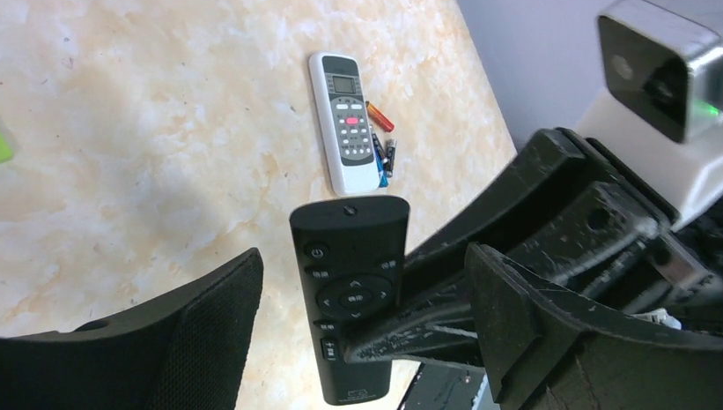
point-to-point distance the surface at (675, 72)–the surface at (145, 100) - 11.0 inches.
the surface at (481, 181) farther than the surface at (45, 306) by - 13.9 inches.
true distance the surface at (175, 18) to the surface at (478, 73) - 17.9 inches.
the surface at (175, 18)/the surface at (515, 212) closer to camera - The surface at (515, 212).
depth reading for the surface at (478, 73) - 23.3 inches.
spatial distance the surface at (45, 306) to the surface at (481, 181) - 19.9 inches.
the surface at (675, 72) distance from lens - 4.3 inches.
